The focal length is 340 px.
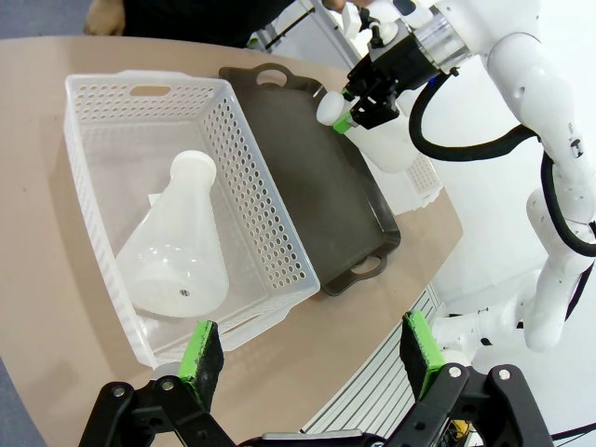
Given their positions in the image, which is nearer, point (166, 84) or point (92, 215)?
point (92, 215)

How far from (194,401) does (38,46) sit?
0.465 metres

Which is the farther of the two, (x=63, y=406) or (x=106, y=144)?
(x=106, y=144)

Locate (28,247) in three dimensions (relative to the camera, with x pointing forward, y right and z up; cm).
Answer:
(24.2, -25.0, -1.8)

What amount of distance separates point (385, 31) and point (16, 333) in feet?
1.654

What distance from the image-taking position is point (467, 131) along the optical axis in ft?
4.744

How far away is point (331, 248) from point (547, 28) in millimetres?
1507

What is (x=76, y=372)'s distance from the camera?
0.236m

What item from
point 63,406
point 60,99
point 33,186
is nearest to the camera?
point 63,406

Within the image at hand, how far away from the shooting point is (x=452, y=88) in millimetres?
1427

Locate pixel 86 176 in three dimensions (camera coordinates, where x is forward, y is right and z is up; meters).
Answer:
(0.243, -0.178, 0.044)

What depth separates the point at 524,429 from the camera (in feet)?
0.209

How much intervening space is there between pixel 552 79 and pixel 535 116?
0.049 meters

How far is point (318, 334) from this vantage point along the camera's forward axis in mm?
451

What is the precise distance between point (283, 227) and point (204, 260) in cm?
13.7

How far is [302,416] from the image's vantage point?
0.381 meters

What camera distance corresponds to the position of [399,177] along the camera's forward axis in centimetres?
69.7

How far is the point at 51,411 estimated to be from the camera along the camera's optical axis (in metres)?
0.204

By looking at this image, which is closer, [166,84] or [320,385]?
[166,84]

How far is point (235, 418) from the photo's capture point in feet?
1.061

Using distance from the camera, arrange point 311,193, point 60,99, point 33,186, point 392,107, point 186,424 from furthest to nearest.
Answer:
1. point 311,193
2. point 392,107
3. point 60,99
4. point 33,186
5. point 186,424

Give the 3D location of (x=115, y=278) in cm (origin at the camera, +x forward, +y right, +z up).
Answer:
(23.5, -14.2, -3.9)

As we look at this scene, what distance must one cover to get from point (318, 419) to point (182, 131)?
21.39 inches
